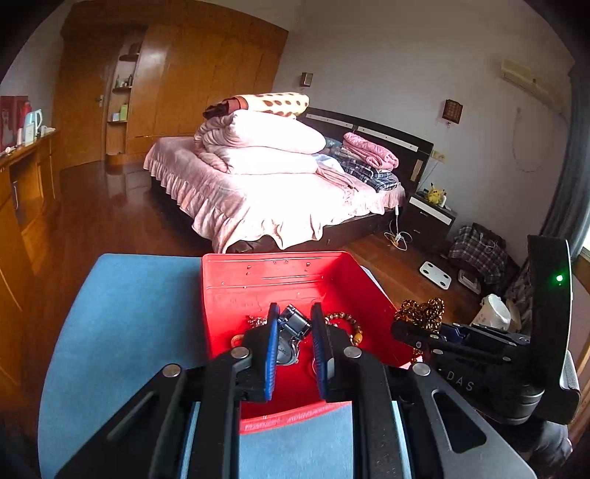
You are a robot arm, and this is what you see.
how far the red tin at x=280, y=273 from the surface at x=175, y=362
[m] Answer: about 0.216 m
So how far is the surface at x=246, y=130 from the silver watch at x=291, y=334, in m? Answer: about 0.997 m
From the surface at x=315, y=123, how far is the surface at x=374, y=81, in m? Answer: about 1.027 m
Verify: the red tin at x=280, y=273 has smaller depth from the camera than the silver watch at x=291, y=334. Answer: nope
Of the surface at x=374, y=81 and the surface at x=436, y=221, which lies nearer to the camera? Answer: the surface at x=436, y=221
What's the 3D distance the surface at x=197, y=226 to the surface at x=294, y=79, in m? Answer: about 3.174 m
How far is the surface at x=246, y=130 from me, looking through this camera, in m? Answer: about 0.896 m
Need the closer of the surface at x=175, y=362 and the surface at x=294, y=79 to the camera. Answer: the surface at x=175, y=362
